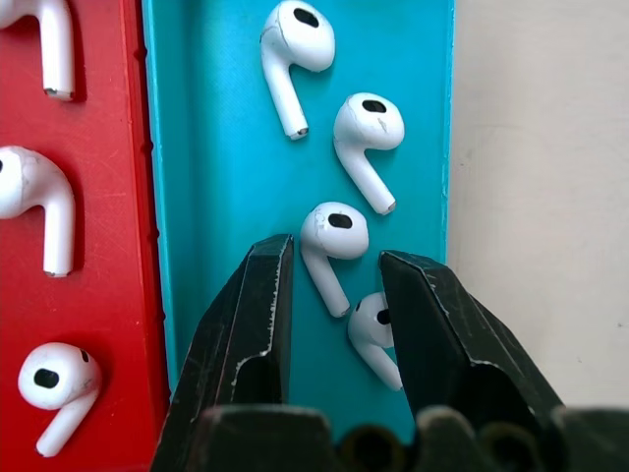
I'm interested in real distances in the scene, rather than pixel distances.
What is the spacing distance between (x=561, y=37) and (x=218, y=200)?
110mm

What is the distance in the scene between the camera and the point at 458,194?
0.373ft

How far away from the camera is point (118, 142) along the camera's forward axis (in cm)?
9.1

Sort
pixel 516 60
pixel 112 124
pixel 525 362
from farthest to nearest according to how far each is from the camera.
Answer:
pixel 516 60
pixel 112 124
pixel 525 362

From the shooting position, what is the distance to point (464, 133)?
11.2 cm

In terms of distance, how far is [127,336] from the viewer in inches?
3.75

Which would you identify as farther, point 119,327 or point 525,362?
point 119,327

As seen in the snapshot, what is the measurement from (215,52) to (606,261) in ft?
0.44

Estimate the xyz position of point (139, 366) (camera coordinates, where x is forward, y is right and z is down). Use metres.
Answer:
(0.096, -0.043, 0.033)

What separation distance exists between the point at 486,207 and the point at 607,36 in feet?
0.20

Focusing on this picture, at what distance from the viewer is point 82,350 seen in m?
0.09

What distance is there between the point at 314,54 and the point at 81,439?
0.370 feet

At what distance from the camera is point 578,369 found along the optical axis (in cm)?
12.7

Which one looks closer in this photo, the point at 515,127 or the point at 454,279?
the point at 454,279

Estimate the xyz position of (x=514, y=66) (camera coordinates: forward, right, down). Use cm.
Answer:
(11.2, 6.0, -4.9)

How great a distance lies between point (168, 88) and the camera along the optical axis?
0.303ft

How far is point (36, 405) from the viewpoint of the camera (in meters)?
0.09

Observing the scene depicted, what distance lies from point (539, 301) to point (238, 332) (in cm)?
10.3

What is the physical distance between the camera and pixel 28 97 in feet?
0.30

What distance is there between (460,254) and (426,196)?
23 mm

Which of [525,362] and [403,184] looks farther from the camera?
[403,184]

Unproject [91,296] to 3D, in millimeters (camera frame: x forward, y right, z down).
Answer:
(94, -53, 15)

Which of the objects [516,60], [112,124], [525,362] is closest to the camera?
[525,362]
